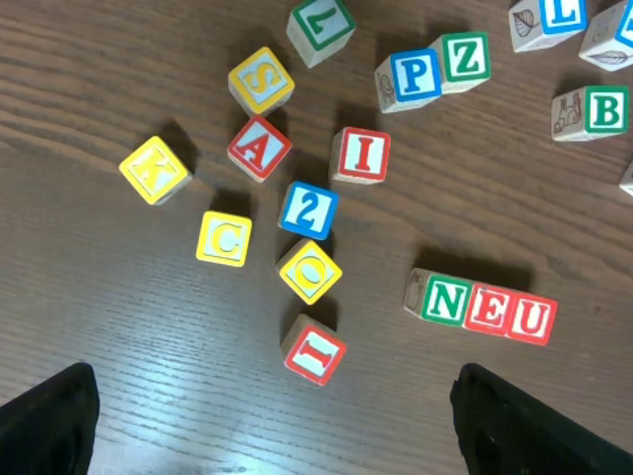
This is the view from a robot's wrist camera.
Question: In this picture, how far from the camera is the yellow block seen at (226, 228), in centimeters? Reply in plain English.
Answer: In camera coordinates, the yellow block seen at (226, 228) has a depth of 25.7 cm.

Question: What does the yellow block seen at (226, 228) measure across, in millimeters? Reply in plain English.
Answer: The real width of the yellow block seen at (226, 228) is roughly 29 mm.

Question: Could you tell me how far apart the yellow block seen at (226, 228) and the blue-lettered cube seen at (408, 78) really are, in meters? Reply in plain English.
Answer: The segment joining the yellow block seen at (226, 228) and the blue-lettered cube seen at (408, 78) has a length of 0.144 m.

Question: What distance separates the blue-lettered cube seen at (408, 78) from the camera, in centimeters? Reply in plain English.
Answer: Looking through the camera, the blue-lettered cube seen at (408, 78) is about 26.1 cm away.

